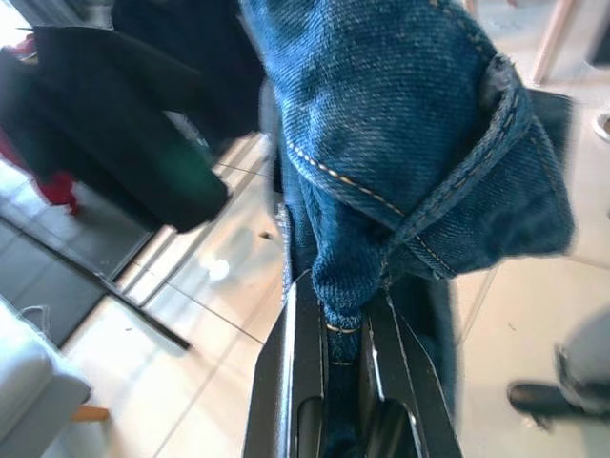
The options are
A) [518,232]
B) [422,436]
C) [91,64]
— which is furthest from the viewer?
[91,64]

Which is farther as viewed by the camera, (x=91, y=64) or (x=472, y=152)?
(x=91, y=64)

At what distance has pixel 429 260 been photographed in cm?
8.5

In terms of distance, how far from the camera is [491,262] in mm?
91

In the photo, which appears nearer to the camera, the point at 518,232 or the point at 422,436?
the point at 422,436

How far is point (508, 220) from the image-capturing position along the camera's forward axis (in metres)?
0.085

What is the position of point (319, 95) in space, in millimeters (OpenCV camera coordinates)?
(2, -25, 75)

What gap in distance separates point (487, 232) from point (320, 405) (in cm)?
5.1

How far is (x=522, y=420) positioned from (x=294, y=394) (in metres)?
0.896

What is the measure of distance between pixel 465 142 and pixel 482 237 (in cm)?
2.2

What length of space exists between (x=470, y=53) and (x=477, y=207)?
0.030 meters

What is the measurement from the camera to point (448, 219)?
81 millimetres

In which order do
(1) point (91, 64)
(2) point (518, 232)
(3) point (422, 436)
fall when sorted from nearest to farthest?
(3) point (422, 436)
(2) point (518, 232)
(1) point (91, 64)

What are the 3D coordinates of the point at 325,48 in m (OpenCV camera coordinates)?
(0.003, -0.033, 0.072)

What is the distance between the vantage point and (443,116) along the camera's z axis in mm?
72

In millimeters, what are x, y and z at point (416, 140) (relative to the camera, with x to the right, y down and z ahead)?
(20, -16, 72)

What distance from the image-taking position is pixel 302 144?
77 mm

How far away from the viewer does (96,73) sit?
2.604ft

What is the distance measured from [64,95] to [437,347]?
0.917m

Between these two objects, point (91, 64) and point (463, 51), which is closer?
point (463, 51)

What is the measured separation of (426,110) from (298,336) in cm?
4.9

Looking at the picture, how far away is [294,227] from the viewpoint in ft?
0.352

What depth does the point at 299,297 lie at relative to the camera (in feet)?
0.270
